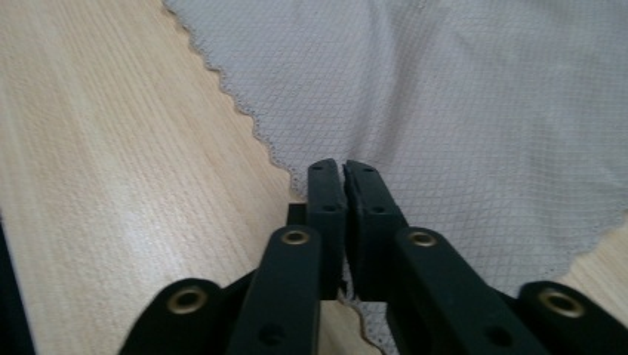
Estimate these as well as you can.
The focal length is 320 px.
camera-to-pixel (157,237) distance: 11 centimetres
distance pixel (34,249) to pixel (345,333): 10 centimetres
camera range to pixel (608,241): 11 centimetres
